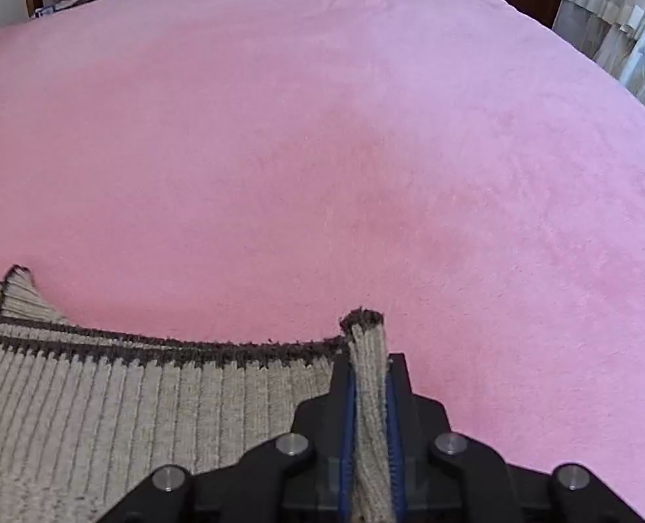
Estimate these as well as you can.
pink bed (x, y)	<367, 150>
